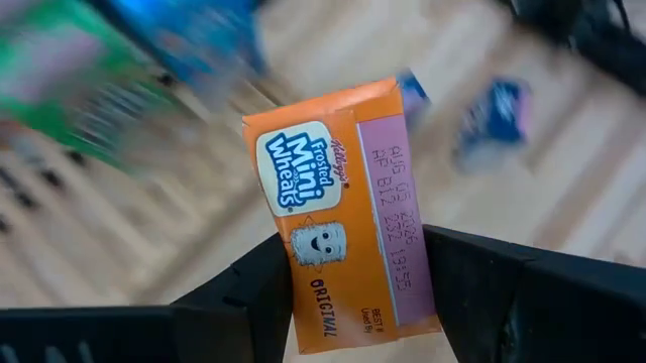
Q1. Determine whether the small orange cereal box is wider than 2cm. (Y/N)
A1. Y

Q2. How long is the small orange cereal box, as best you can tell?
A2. Around 7.0cm long.

